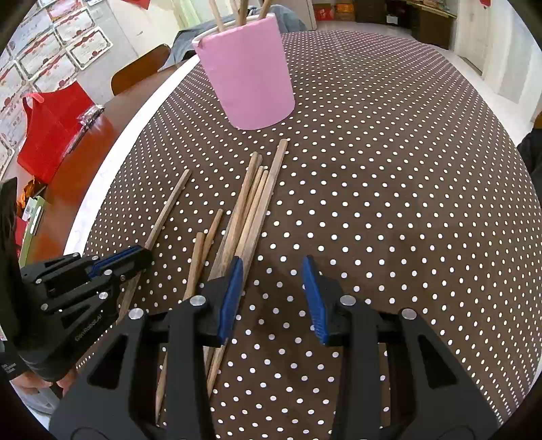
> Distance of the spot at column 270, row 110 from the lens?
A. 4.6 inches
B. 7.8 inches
B
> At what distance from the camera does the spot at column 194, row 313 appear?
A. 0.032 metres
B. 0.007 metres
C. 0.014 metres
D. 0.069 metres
D
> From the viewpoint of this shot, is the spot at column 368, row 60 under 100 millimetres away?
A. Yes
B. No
B
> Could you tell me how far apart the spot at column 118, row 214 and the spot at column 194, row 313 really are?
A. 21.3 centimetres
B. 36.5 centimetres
A
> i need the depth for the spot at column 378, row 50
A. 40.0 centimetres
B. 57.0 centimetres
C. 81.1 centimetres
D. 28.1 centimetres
D
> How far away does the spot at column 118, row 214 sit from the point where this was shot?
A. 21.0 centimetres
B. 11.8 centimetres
A
